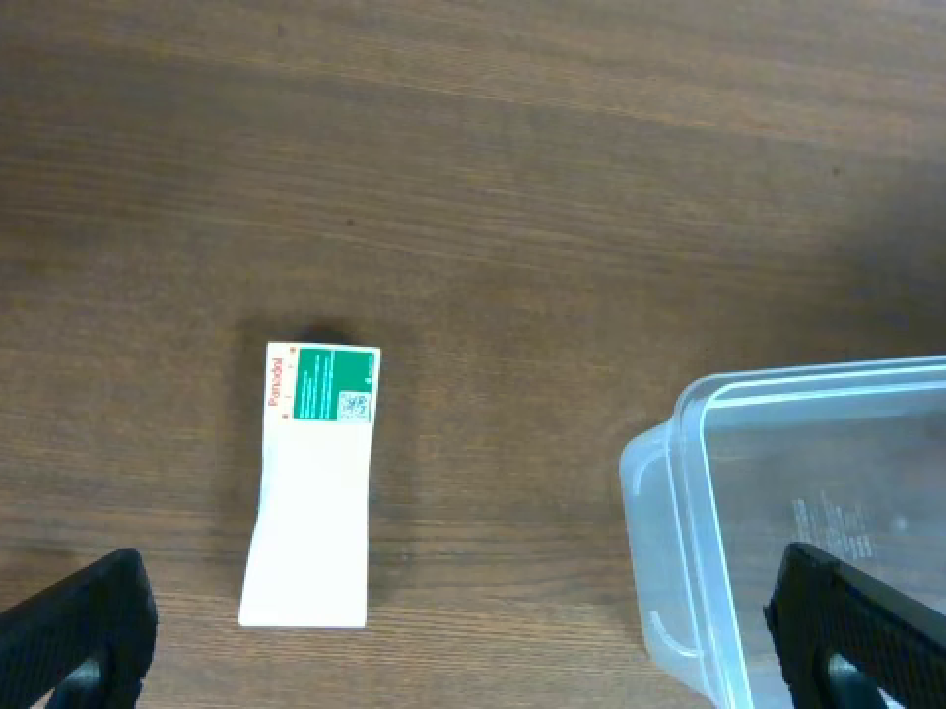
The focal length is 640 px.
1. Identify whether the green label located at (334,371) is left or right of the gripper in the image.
left
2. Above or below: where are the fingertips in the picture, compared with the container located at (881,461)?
below
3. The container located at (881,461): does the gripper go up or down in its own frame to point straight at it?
down
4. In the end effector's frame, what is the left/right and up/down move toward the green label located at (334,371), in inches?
left by 2.3 inches, then down by 2.4 inches
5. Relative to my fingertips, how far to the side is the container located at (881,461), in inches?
right by 8.8 inches
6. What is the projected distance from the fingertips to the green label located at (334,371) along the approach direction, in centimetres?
18.4 centimetres
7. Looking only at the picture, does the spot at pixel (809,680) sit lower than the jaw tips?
yes
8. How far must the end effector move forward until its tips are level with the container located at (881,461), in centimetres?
21.2 centimetres
